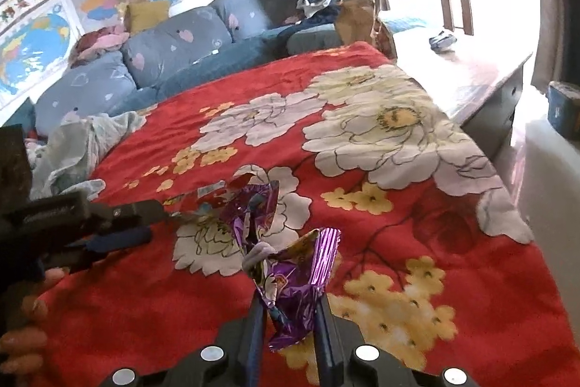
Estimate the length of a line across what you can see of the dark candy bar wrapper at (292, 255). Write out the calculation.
True size ≈ 4.1 cm
Endpoints: (248, 273), (339, 238)
Apparent size = √((339 − 248)² + (273 − 238)²) = 97 px
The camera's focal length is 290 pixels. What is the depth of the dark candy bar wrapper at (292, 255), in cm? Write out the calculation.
Distance from the camera = focal length × true size / apparent size = 290 × 4.1 / 97 = 12.3 cm
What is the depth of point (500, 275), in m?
0.118
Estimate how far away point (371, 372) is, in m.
0.070
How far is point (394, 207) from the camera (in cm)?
17.8
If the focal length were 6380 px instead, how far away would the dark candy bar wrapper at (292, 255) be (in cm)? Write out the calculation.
Distance from the camera = focal length × true size / apparent size = 6380 × 4.1 / 97 = 269.7 cm
